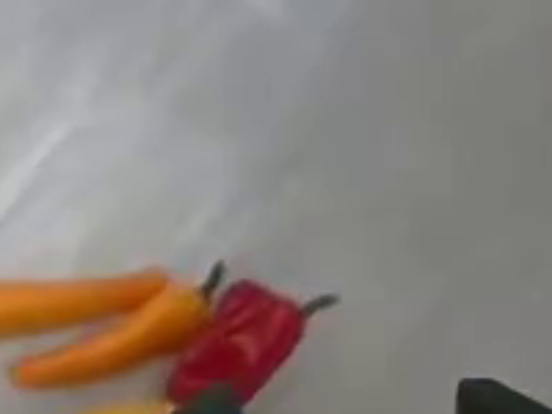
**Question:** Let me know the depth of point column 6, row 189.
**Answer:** Close to 23.2 centimetres.

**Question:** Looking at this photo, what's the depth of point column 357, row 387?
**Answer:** I'd estimate 24.4 centimetres.

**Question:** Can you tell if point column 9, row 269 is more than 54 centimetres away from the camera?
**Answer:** No

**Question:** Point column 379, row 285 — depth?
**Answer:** 25.2 centimetres.

